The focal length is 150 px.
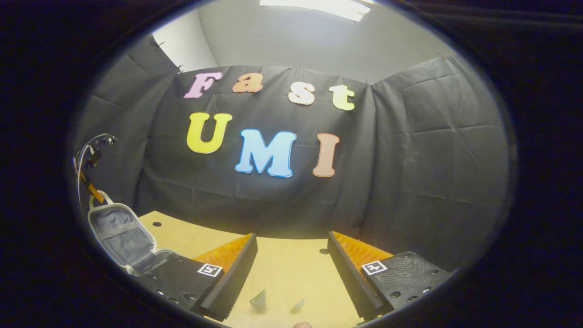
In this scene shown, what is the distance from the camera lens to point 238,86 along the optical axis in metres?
0.823

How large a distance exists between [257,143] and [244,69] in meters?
0.739

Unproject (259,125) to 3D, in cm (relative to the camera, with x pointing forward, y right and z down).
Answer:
(82.8, -20.0, -29.5)

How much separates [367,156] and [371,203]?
0.358 meters

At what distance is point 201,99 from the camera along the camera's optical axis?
0.783 metres

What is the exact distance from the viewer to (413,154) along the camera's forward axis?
57.8cm

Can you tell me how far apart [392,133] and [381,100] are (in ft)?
1.142

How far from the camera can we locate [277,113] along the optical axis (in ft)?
2.776

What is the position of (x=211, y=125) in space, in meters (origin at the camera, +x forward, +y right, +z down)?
(0.787, -0.518, -0.308)

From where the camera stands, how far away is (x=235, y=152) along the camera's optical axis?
0.801 metres

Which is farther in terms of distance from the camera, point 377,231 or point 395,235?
point 377,231

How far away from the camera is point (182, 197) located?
73.0cm

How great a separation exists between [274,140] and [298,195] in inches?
15.30

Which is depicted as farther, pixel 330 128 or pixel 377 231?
pixel 330 128

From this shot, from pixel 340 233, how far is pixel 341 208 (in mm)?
202

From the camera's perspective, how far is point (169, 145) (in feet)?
2.389

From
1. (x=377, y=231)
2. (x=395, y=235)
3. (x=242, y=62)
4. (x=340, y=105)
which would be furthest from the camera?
(x=242, y=62)

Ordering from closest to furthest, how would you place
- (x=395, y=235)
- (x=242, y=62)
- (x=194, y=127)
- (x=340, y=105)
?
(x=395, y=235), (x=194, y=127), (x=340, y=105), (x=242, y=62)

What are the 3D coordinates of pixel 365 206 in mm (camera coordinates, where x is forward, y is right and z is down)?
(874, 505, 301)

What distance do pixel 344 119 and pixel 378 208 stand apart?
705 mm

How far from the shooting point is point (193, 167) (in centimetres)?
75.8

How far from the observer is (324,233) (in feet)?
2.765

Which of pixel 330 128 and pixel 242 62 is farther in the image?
pixel 242 62
